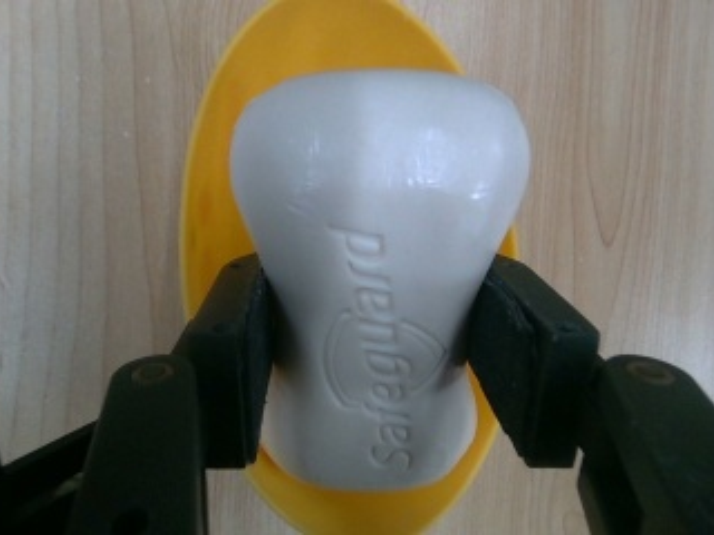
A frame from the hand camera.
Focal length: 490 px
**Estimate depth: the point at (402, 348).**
It's 83 millimeters away.

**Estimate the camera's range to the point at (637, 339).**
I'd estimate 185 millimeters.

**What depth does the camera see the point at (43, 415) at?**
I'd say 147 millimeters.

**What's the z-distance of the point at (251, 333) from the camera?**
Around 76 millimeters.

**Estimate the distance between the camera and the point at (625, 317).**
Approximately 184 millimeters.

